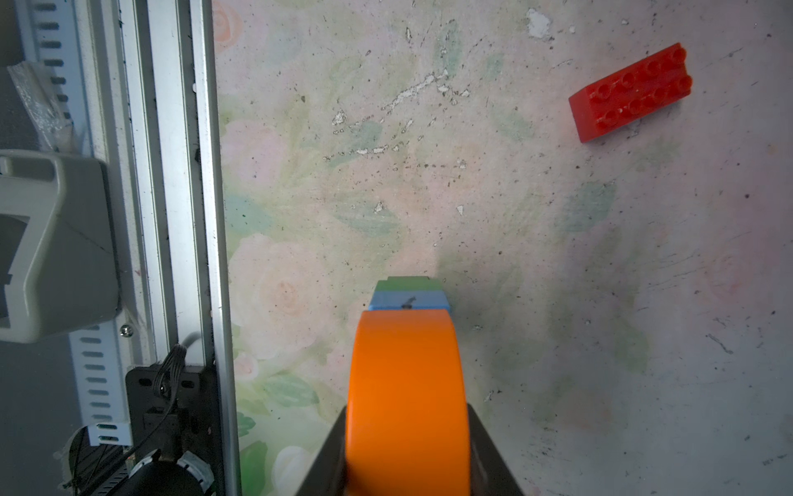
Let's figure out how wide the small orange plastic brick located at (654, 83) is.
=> It's about 1.3 inches across.
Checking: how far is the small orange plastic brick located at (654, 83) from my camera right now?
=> The camera is 7.3 inches from the small orange plastic brick located at (654, 83).
